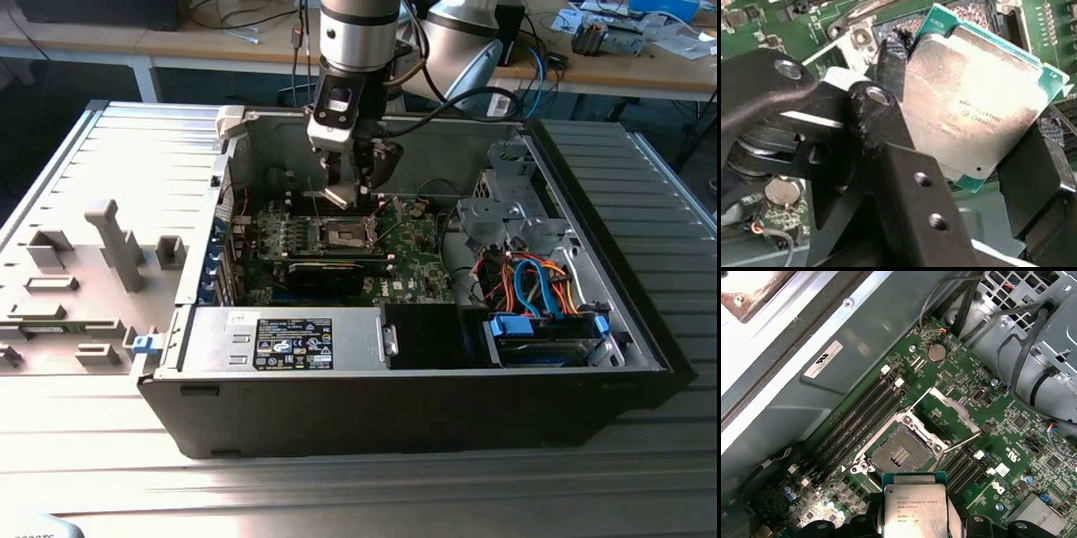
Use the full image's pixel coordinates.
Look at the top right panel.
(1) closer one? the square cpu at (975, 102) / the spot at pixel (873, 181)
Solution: The spot at pixel (873, 181) is closest.
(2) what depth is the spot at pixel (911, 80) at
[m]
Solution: I'd estimate 0.142 m.
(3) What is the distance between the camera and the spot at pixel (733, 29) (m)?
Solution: Its depth is about 0.243 m.
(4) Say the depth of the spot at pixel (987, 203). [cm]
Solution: The spot at pixel (987, 203) sits about 28.1 cm away.
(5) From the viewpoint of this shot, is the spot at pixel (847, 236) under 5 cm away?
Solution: no
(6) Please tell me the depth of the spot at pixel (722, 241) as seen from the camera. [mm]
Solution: Depth: 337 mm.
